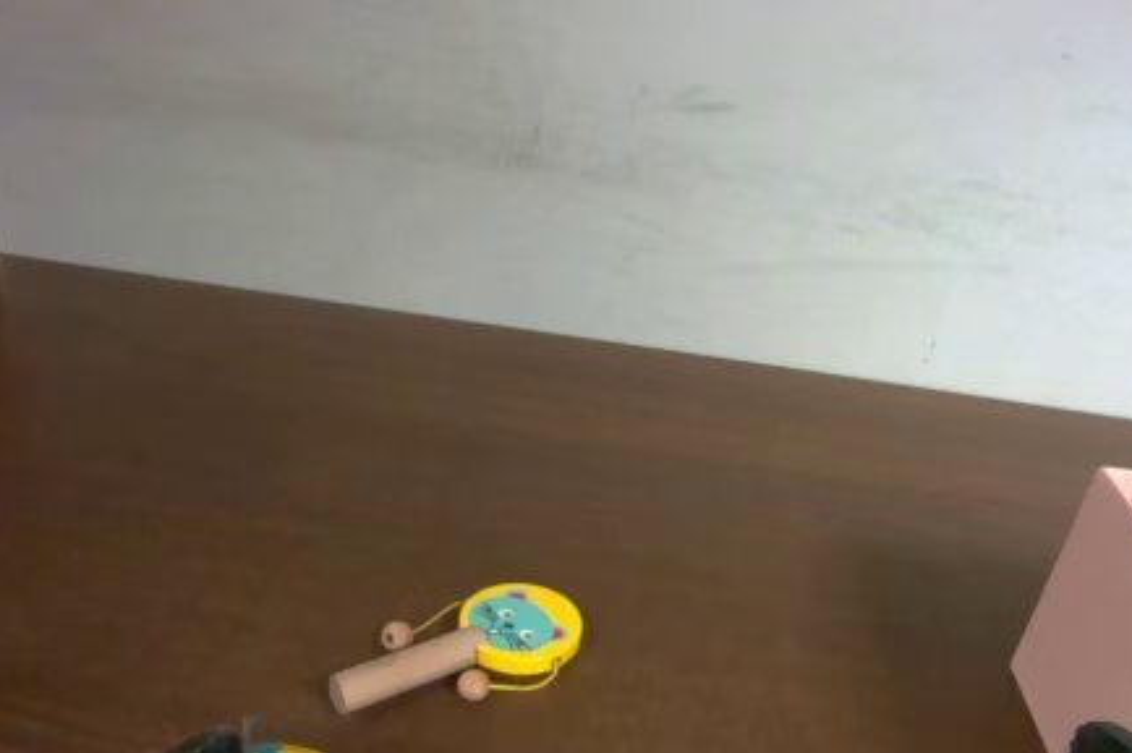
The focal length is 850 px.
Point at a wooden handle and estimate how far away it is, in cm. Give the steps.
Position in the image: (398, 670)
Opposite edges: (334, 696), (483, 640)
Size in the image = sqrt((483 - 334)^2 + (696 - 640)^2) = 159 px
True size ≈ 5.7 cm
Distance from the camera = focal length * true size / size in the image = 850 * 5.7 / 159 = 30.5 cm
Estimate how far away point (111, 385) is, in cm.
48.8
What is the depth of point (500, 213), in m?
0.585
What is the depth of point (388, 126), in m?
0.563
